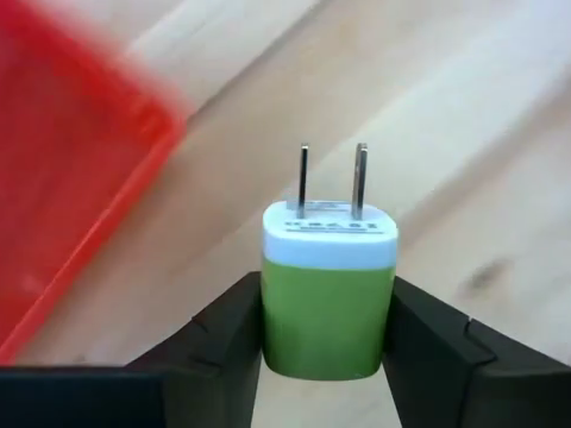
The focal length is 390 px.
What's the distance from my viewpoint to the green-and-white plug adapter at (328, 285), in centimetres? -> 7.7 centimeters
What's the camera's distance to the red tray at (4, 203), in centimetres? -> 15.9 centimeters
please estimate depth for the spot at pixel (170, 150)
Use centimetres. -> 16.4 centimeters
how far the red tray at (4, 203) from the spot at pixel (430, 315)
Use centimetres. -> 16.9 centimeters
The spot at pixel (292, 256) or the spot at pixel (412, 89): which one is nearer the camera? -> the spot at pixel (292, 256)
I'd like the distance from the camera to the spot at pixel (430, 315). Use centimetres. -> 7.6 centimeters
